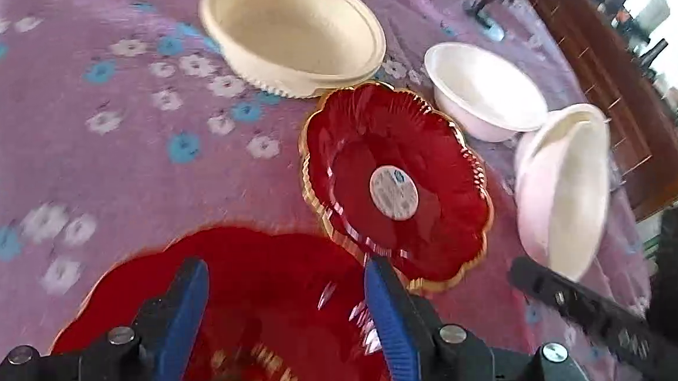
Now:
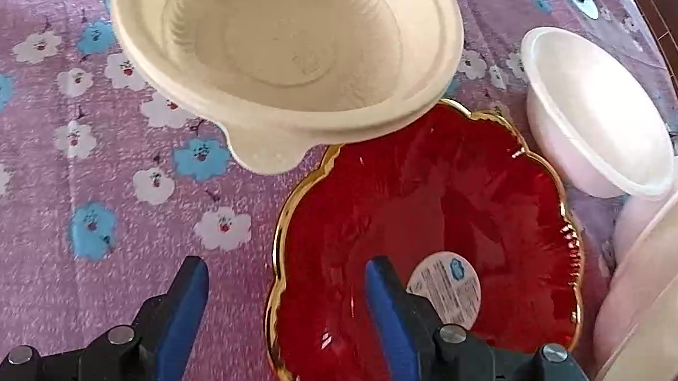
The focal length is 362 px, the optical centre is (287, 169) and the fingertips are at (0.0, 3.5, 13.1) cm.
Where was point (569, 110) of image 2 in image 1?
[460, 89]
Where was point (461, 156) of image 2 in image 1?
[391, 112]
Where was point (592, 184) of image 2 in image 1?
[481, 129]
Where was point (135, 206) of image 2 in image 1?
[210, 135]
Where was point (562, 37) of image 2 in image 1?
[456, 47]
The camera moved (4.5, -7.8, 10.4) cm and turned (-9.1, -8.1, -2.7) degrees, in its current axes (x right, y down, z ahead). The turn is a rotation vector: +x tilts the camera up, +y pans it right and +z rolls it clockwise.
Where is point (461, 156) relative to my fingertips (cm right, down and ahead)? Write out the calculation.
Same point in image 1: (391, 112)
Lens distortion: large, but it mostly cancels out here
Corrected for the turn = (391, 112) rotated by (9.1, 8.1, 2.7) degrees = (459, 53)
Shift in y = 53 - 156 = -103 px
Pixels from centre = 53 - 169 = -116 px
Depth = (focal length * move down - pixels from centre * move ahead) / shift = (362 * (-7.8) - (-116) * 10.4) / (-103) = (-2823.6 - (-1206.4)) / (-103) = -1617.2 / (-103) = 15.7 cm
Right of the camera: about 8.2 cm
Down from the camera: about -0.6 cm
Offset = (right, down, depth) - fingertips = (8.2, -0.6, 15.7) - (0.0, 3.5, 13.1) = (8.2, -4.1, 2.6) cm
Between the fingers? no
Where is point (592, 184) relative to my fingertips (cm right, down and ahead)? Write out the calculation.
Same point in image 1: (481, 129)
Lens distortion: too large to triangulate
Estimated depth: about 14.8 cm
Right of the camera: about 16.9 cm
Down from the camera: about 0.8 cm
Offset = (right, down, depth) - fingertips = (16.9, 0.8, 14.8) - (0.0, 3.5, 13.1) = (16.9, -2.7, 1.7) cm
Between the fingers? no
